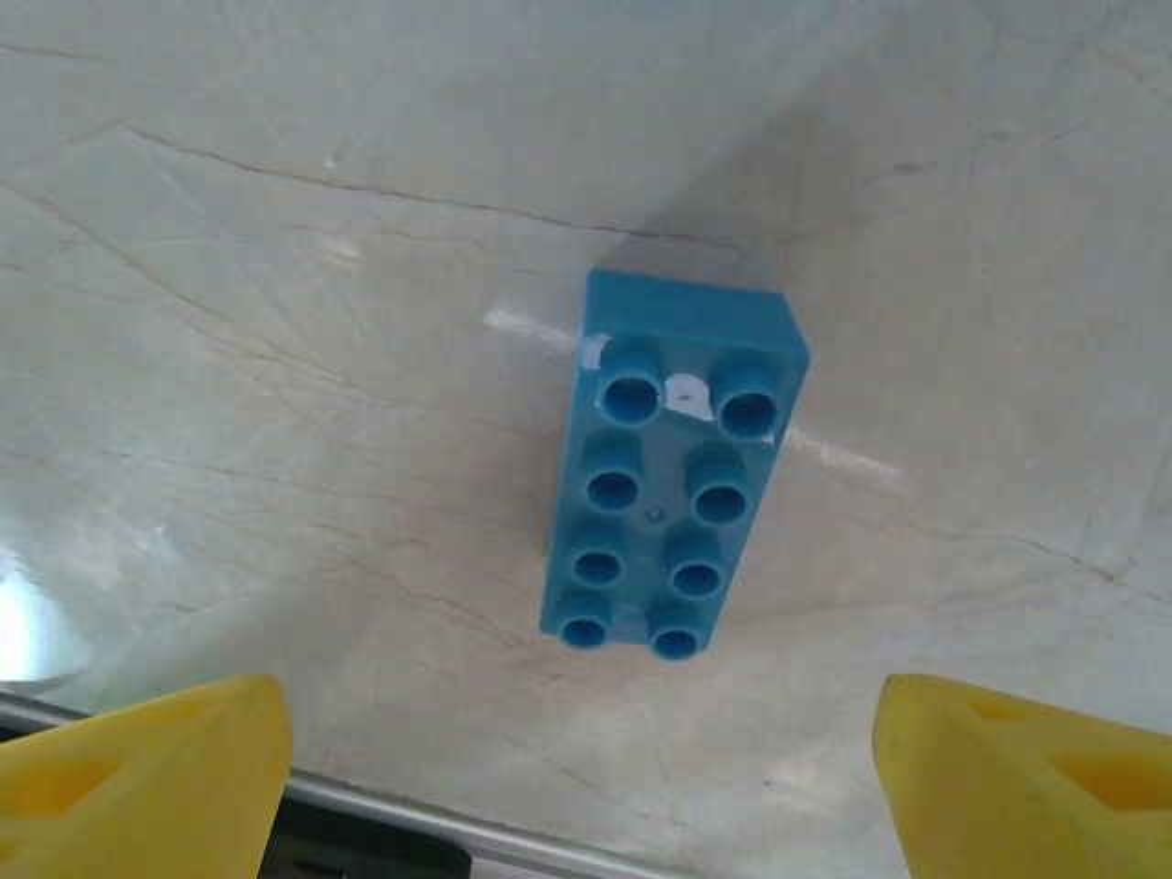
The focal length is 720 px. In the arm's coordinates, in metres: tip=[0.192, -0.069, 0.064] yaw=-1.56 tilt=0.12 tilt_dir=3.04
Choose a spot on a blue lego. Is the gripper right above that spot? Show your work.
Blue lego: pixel (689, 370)
Going straight down, the gripper lands at: (582, 569)
Gap right in the image ≈ 0.014 m
Gap up in the image ≈ 0.035 m
Image right, in the arm's axes = (cos(yaw), sin(yaw)) = (cos(-1.56), sin(-1.56)) = (0.011, -1.000)
Image up, in the arm's axes = (-sin(yaw), cos(yaw)) = (1.000, 0.011)
Move = gap right * image right + gap up * image up = 0.014 * (0.011, -1.000) + 0.035 * (1.000, 0.011) = (0.035, -0.014) m
Goal = tip + move = (0.192, -0.069) + (0.035, -0.014) = (0.227, -0.083) m
Distance to move = sqrt(0.035^2 + (-0.014)^2) = 0.038 m
Lined up (within 0.02 m)? 0.038 >= 0.02, so no
